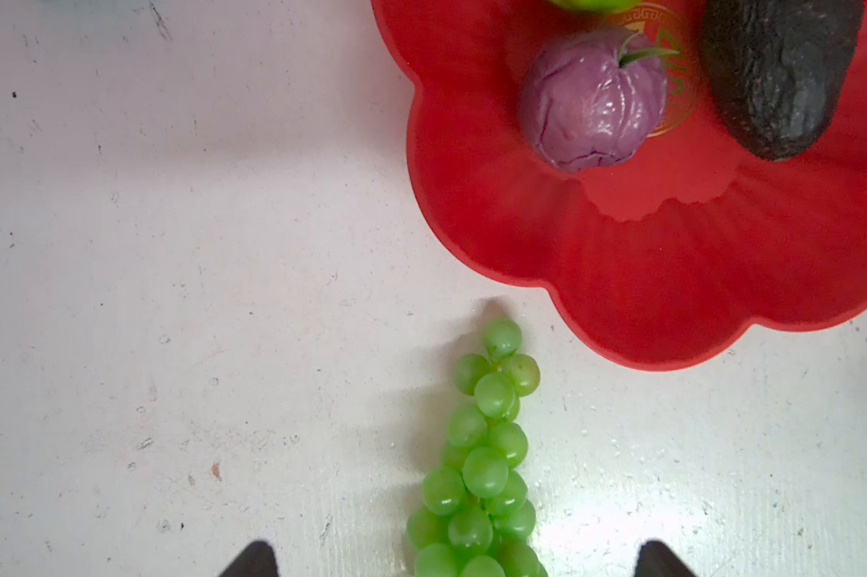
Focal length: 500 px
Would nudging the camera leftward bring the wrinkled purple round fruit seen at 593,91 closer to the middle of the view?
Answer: No.
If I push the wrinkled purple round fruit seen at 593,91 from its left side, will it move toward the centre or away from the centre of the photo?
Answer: Away from the centre.
